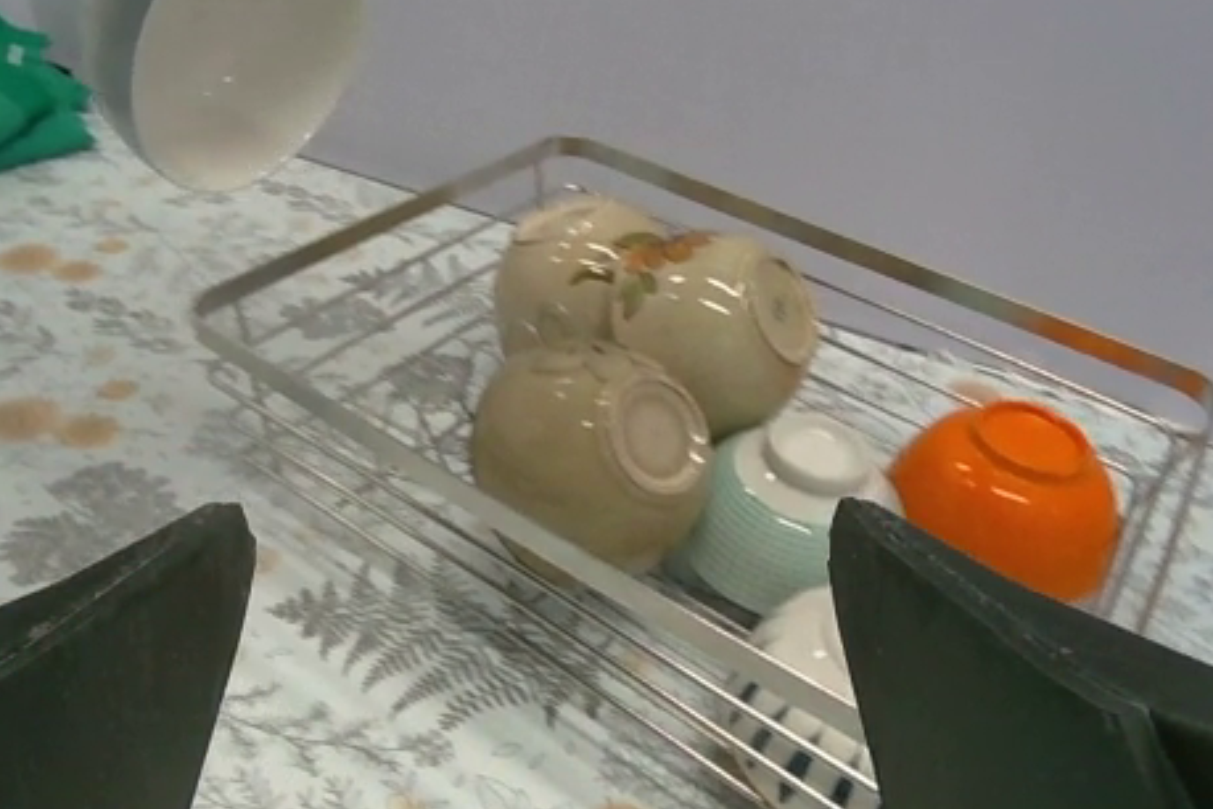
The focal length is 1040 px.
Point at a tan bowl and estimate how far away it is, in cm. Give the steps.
Position in the image: (590, 440)
Opposite edges: (492, 383), (702, 505)
Apparent size = √((702 − 492)² + (505 − 383)²) = 243 px
Physical size ≈ 10.2 cm
Depth = focal length × physical size ÷ apparent size = 1040 × 10.2 ÷ 243 = 43.7 cm
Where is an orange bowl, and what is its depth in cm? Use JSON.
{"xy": [1002, 479], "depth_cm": 48.1}
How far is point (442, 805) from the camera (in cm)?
40.5
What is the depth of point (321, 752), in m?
0.42
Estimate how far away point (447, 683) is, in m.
0.45
